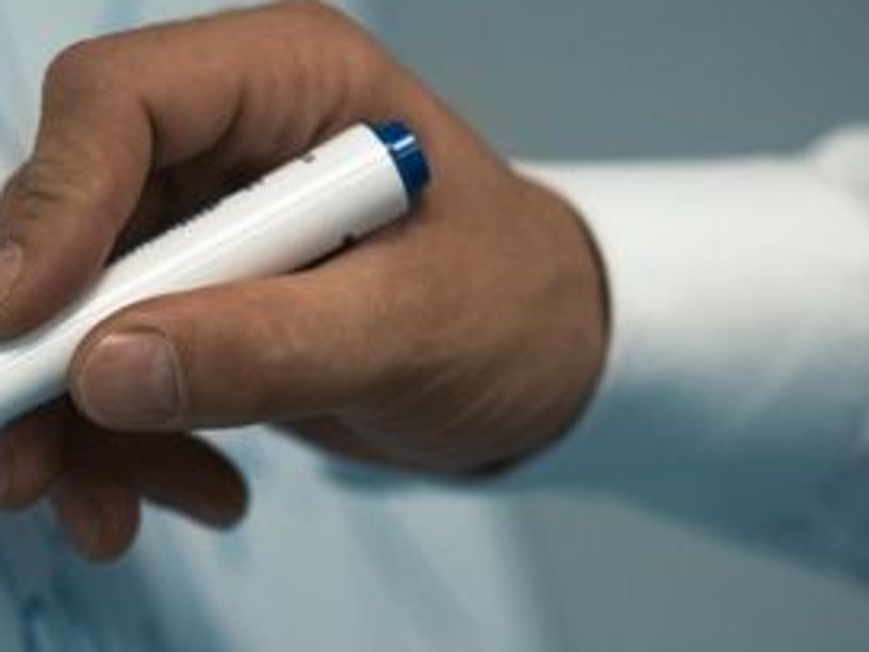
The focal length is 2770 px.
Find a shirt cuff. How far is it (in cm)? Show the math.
Position in the image: (723, 333)
Opposite edges: (691, 506), (752, 161)
Apparent size = sqrt((752 - 691)^2 + (506 - 161)^2) = 350 px
True size: about 7.5 cm
Distance from the camera = focal length * true size / apparent size = 2770 * 7.5 / 350 = 59.4 cm
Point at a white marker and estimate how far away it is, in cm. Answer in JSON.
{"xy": [151, 270], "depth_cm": 42.7}
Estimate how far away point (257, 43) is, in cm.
47.5
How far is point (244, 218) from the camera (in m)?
0.43
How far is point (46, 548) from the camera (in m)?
0.47
